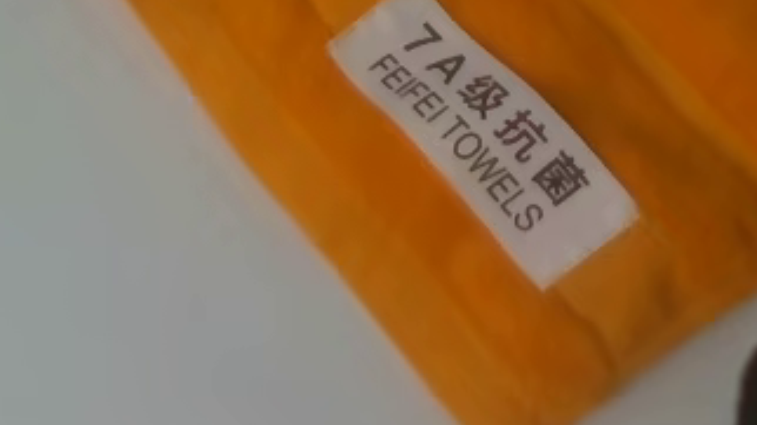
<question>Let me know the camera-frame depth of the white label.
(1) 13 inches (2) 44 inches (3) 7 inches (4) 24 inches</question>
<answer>(1)</answer>
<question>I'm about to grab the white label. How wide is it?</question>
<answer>1 inch</answer>
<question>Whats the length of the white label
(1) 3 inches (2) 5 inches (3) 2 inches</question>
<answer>(1)</answer>
